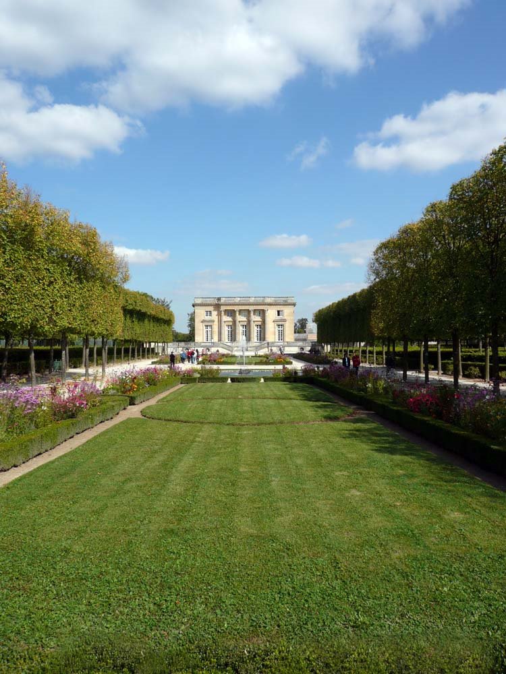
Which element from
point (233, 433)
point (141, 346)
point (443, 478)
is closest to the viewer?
point (443, 478)

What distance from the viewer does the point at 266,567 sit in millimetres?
4824

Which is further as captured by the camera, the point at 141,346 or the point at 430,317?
the point at 141,346

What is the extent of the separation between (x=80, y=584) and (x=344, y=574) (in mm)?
2663

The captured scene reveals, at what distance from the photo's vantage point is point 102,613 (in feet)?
13.5

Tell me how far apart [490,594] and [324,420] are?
9462mm

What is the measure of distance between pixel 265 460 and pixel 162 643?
554 cm

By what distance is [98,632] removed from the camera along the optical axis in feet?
12.6

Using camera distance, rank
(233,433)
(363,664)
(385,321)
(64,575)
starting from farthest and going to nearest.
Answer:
(385,321)
(233,433)
(64,575)
(363,664)

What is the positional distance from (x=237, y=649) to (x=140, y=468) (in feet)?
17.4

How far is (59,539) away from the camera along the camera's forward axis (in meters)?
5.55

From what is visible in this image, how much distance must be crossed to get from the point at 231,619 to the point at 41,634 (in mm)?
1603

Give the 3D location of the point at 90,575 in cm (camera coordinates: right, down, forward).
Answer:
(-169, 247, 473)

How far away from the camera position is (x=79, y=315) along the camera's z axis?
24.9m

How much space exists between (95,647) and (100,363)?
138ft

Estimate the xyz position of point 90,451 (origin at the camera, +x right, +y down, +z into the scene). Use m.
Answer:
(-3.56, 2.52, 10.00)

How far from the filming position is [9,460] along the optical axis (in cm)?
889

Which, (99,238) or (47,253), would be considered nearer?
(47,253)

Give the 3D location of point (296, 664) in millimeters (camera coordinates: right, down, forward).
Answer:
(333, 2508, 3494)

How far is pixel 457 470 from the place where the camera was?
8664 millimetres

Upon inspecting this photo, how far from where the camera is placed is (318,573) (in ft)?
15.4

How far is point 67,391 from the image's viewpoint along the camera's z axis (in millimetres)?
14039
